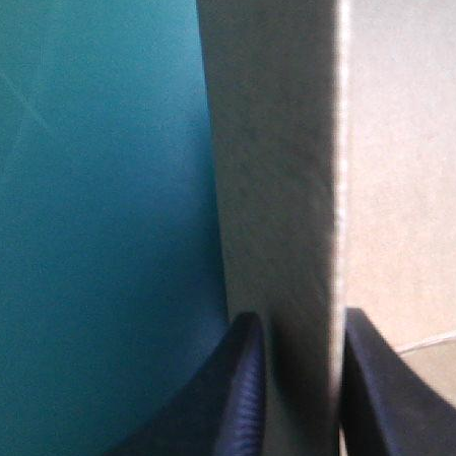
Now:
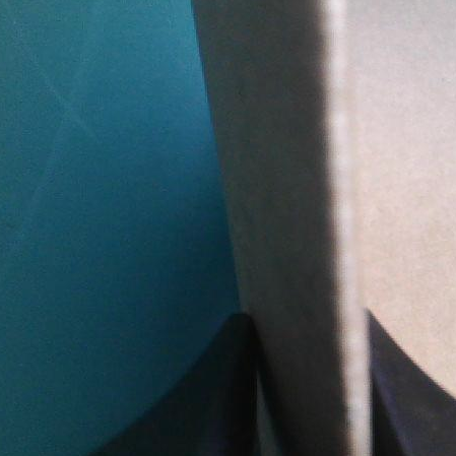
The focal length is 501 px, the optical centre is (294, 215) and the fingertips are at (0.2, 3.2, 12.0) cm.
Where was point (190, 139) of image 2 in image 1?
[166, 135]
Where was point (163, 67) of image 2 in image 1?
[133, 64]
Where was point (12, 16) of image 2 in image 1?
out of view
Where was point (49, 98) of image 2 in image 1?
[8, 97]
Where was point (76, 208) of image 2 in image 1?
[40, 205]
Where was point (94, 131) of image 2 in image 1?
[57, 129]
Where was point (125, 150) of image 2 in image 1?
[91, 147]
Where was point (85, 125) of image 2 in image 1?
[47, 124]
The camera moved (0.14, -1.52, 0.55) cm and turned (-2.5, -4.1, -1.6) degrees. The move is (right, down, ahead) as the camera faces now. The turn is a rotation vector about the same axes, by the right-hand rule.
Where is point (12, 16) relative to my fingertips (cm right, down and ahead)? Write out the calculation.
Same point in image 1: out of view, so can't triangulate
Estimated depth ≈ 25.3 cm
Right of the camera ≈ -14.0 cm
Down from the camera ≈ -9.9 cm
Offset = (right, down, depth) − fingertips = (-14.0, -9.9, 25.3) − (0.2, 3.2, 12.0) = (-14.2, -13.1, 13.3) cm
If I closed now, would that point be between the fingertips? no
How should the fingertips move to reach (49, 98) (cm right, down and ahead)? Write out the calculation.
Same point in image 1: (8, 97)
Lens distortion: small
With the camera's turn undone = (8, 97) rotated by (2.5, 4.1, 1.6) degrees = (54, 71)
Disparity in y = 71 − 98 = -27 px
Pixels from centre = 71 − 215 = -144 px
Depth = (focal length × move down − pixels from centre × move ahead) ÷ disparity = (501 × (-1.52) − (-144) × 0.55) ÷ (-27) = (-761.52 − (-79.2)) ÷ (-27) = -682.32 ÷ (-27) = 25.3 cm
Right of the camera ≈ -12.2 cm
Down from the camera ≈ -5.9 cm
Offset = (right, down, depth) − fingertips = (-12.2, -5.9, 25.3) − (0.2, 3.2, 12.0) = (-12.4, -9.1, 13.3) cm
If I closed now, would that point be between the fingertips? no
